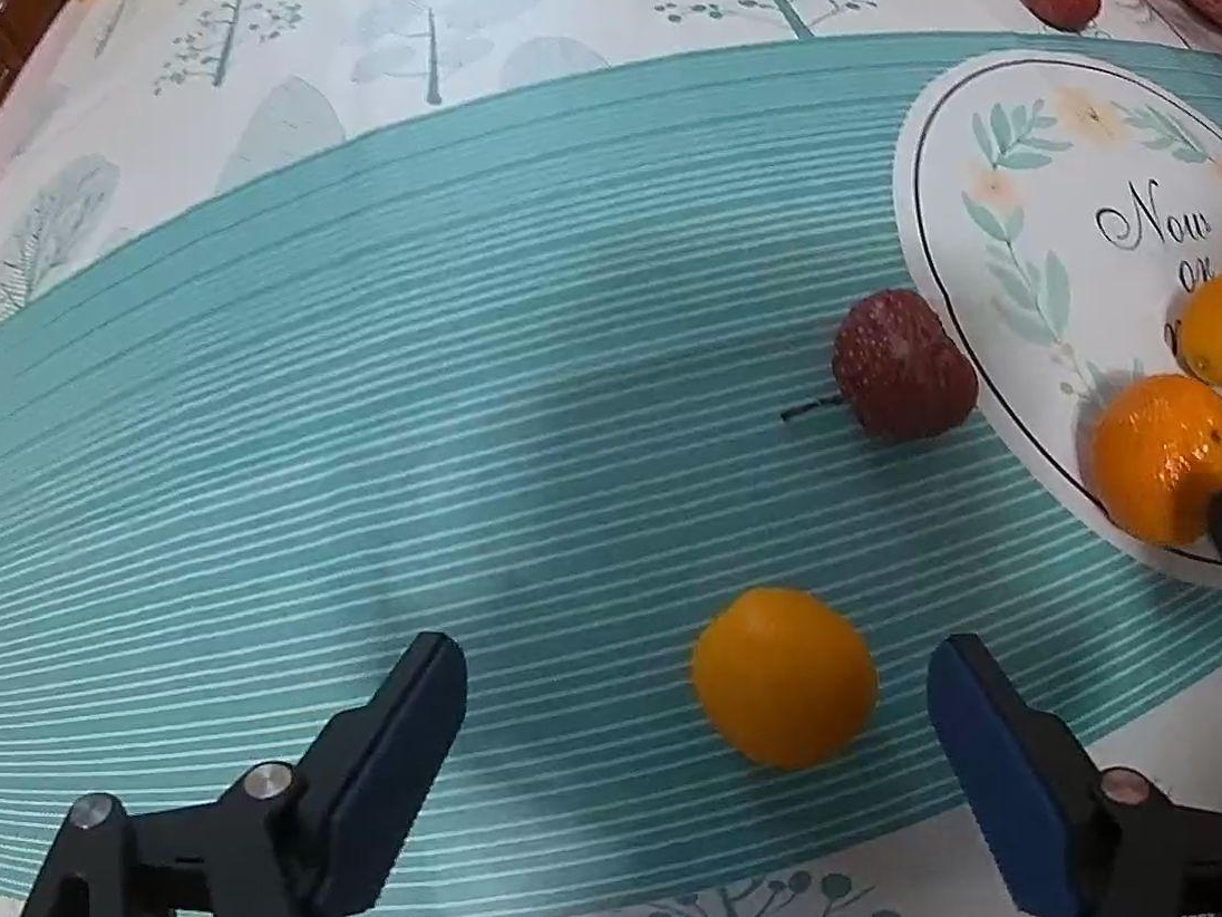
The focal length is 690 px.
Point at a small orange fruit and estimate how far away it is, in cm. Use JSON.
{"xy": [785, 677], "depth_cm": 11.4}
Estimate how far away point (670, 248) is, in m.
0.174
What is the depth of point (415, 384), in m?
0.163
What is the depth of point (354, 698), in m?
0.139
